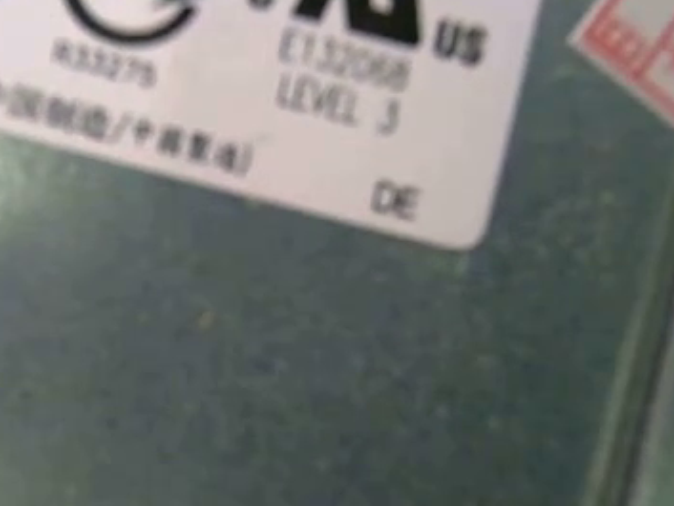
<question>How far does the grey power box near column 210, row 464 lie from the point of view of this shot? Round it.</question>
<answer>3 centimeters.</answer>
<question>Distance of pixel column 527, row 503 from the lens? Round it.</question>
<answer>3 centimeters.</answer>
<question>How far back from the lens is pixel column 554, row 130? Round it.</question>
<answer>3 centimeters.</answer>
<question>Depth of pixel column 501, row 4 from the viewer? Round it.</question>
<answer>3 centimeters.</answer>
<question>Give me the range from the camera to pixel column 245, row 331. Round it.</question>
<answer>3 centimeters.</answer>
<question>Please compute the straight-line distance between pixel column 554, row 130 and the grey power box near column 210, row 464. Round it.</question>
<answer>2 centimeters.</answer>
